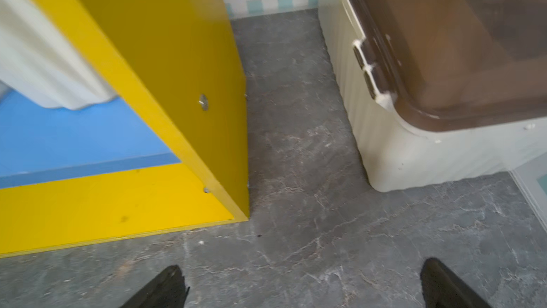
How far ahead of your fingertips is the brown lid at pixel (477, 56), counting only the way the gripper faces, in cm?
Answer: 5.7
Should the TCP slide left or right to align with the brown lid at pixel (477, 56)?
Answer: right
